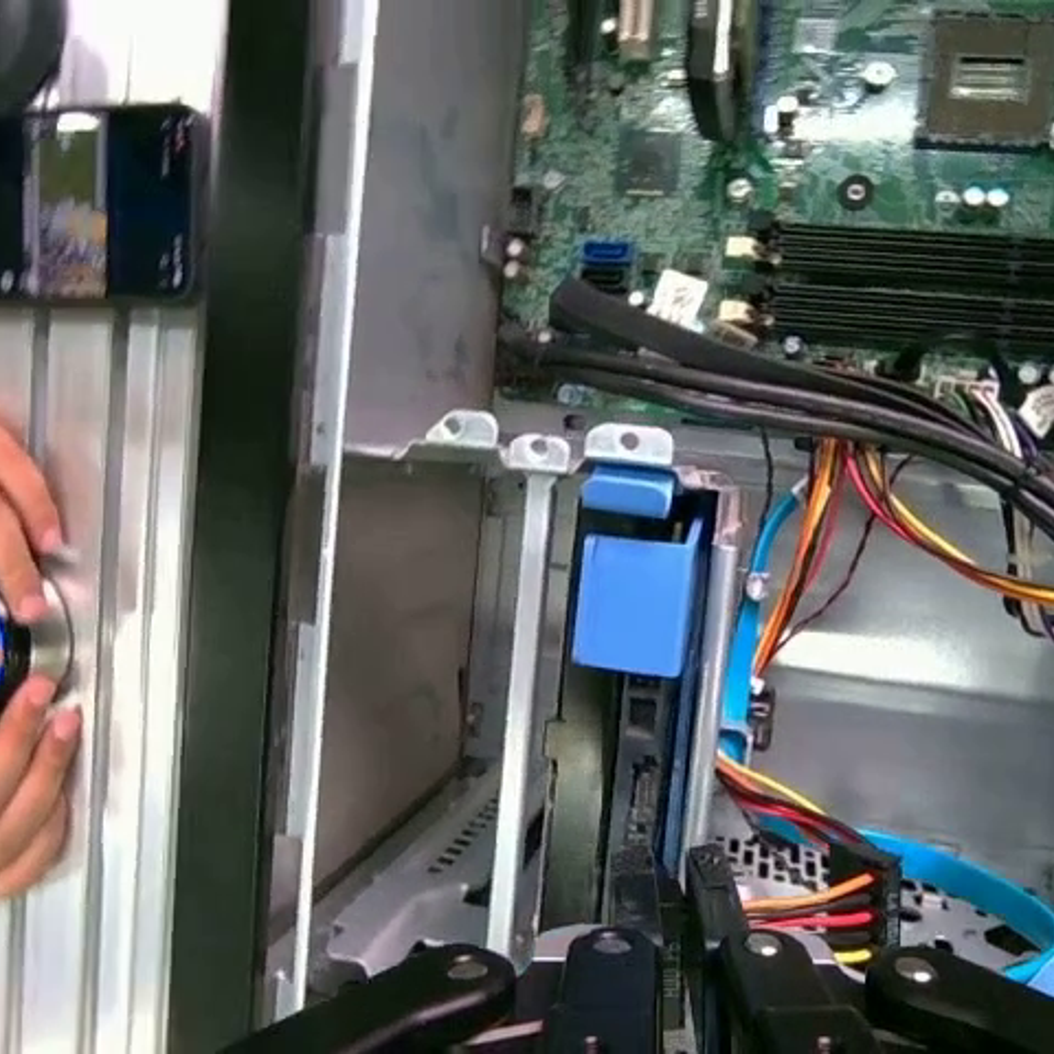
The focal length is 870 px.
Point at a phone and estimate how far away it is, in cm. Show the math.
Pixel: (60, 207)
Opposite edges: (61, 110), (61, 301)
Size in the image = 301 - 110 = 191 px
Actual size ≈ 7.7 cm
Depth = focal length * actual size / size in the image = 870 * 7.7 / 191 = 35.1 cm
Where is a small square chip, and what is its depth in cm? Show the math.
Pixel: (651, 154)
Opposite edges: (648, 130), (648, 196)
Size in the image = 196 - 130 = 66 px
Actual size ≈ 2.3 cm
Depth = focal length * actual size / size in the image = 870 * 2.3 / 66 = 30.3 cm
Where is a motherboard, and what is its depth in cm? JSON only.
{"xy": [850, 185], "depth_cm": 28.9}
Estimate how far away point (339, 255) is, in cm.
16.6
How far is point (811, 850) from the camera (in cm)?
20.1
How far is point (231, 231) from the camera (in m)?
0.164
